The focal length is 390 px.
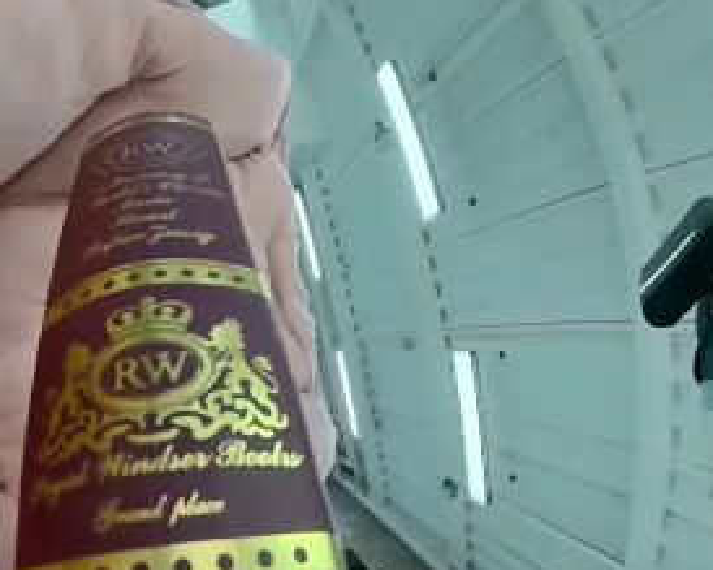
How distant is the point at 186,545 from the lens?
0.168 feet

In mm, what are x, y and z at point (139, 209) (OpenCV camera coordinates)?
(-60, -25, 106)

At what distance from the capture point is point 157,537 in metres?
0.051

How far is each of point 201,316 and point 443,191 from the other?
3204 mm

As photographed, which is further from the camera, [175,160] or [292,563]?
[175,160]

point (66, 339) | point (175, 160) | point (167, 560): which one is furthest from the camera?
point (175, 160)

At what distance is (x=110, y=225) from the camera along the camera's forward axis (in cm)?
10.0

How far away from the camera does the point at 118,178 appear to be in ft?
0.372

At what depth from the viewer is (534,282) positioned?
8.505 feet

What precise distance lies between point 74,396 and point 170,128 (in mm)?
105

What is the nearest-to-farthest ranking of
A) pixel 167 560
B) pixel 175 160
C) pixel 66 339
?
pixel 167 560, pixel 66 339, pixel 175 160

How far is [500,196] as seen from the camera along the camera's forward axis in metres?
2.691

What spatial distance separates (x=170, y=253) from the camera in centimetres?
9.7

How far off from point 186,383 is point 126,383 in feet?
0.043

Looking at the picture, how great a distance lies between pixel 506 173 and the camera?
8.573 ft

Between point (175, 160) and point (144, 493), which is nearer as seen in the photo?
point (144, 493)

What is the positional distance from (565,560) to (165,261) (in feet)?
11.315

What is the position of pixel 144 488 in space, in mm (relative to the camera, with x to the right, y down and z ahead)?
(-37, 35, 56)

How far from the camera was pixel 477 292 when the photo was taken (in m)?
3.042

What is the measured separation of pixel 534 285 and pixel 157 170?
8.987 ft

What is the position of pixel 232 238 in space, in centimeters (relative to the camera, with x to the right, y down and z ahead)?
(-3.4, -1.4, 11.2)

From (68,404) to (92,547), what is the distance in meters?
0.033
